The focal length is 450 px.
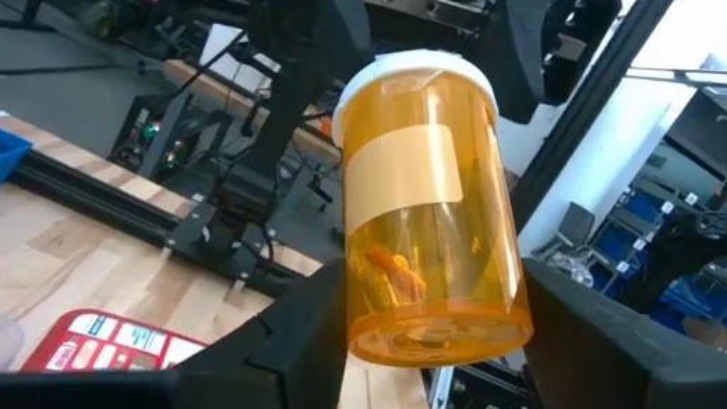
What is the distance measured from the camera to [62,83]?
11.008ft

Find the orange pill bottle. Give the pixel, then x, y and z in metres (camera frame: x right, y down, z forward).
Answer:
[427,211], at (0.013, 0.001, 0.092)

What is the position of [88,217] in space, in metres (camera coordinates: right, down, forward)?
(-0.369, 0.017, 0.632)

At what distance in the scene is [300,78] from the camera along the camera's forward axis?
0.572 m

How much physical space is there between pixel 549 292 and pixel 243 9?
0.171m

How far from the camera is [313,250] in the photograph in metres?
2.971

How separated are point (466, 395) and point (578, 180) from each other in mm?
3804

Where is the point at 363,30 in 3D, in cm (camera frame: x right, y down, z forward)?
(0.0, -4.8, 12.5)

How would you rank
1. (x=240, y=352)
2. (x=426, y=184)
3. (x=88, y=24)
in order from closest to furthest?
(x=240, y=352), (x=426, y=184), (x=88, y=24)

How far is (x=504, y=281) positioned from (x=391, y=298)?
0.074ft

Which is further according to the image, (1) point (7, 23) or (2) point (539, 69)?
(1) point (7, 23)

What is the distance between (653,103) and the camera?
3800mm

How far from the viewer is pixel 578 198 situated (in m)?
4.087

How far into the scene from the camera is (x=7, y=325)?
0.423 meters

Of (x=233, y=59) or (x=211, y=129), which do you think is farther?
(x=211, y=129)

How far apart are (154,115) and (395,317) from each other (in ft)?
8.458

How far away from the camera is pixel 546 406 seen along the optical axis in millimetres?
86

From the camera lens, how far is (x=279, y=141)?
60.5 cm
